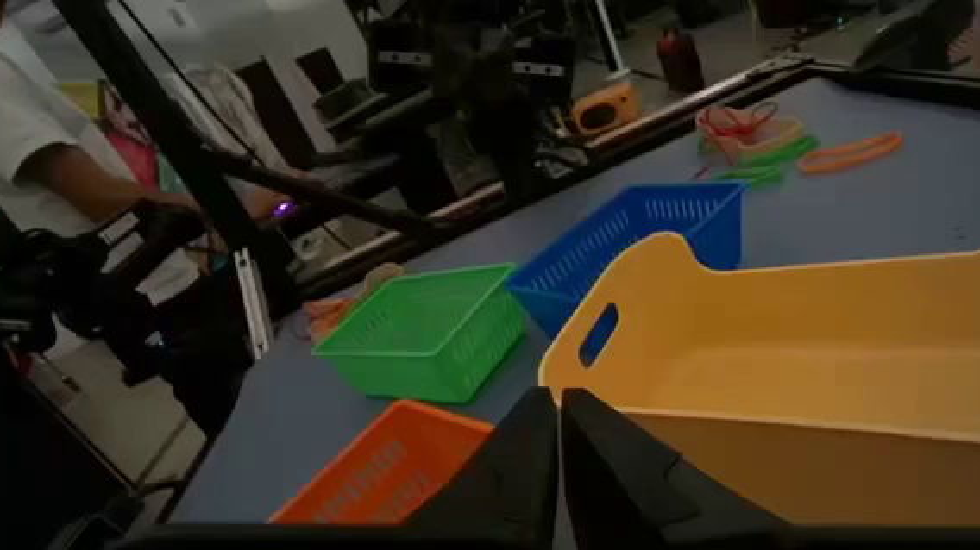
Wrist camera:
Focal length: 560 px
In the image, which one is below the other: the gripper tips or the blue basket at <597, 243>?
The gripper tips
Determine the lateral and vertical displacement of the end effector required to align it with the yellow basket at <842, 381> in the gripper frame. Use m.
Right by 0.151 meters, down by 0.070 meters
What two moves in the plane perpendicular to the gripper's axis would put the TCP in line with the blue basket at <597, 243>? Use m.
Right by 0.061 meters, down by 0.051 meters
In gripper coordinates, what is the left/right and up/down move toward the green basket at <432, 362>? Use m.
Left by 0.062 meters, down by 0.109 meters
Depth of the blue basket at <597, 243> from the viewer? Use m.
About 0.451 meters
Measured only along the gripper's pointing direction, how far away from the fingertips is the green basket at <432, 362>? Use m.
About 0.246 meters
